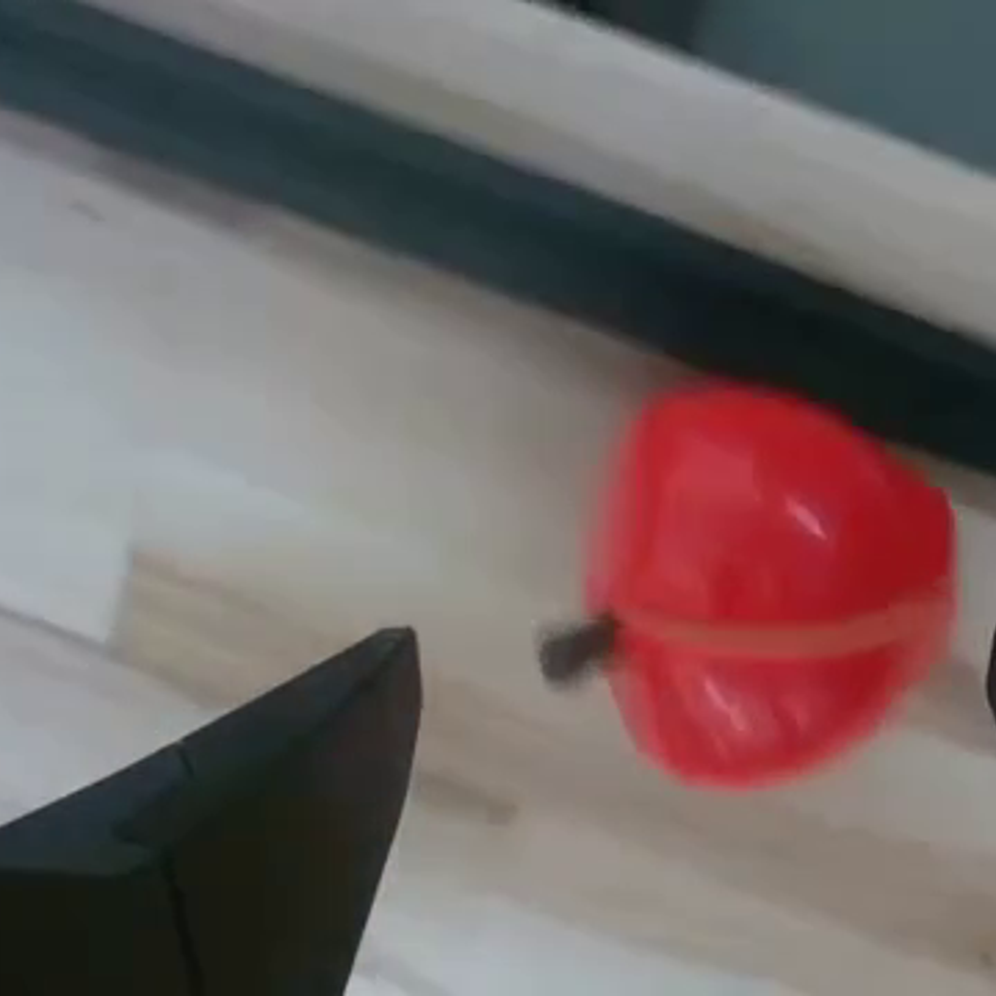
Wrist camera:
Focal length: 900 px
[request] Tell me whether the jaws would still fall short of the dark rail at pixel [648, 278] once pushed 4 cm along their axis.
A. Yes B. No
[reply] A.
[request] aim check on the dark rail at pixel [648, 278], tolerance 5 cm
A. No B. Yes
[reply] B.
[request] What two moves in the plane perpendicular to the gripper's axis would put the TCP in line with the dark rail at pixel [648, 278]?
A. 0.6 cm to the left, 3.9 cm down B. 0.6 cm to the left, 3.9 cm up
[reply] B.
